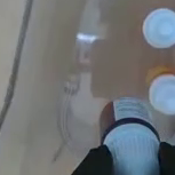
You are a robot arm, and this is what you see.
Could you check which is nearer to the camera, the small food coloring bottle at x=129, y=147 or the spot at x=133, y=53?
small food coloring bottle at x=129, y=147

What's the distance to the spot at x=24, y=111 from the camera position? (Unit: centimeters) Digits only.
21.4

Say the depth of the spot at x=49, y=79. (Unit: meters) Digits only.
0.208

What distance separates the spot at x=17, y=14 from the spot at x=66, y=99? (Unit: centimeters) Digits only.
5.4

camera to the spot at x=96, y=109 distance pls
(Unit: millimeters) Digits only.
209

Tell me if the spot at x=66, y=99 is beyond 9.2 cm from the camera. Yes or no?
yes

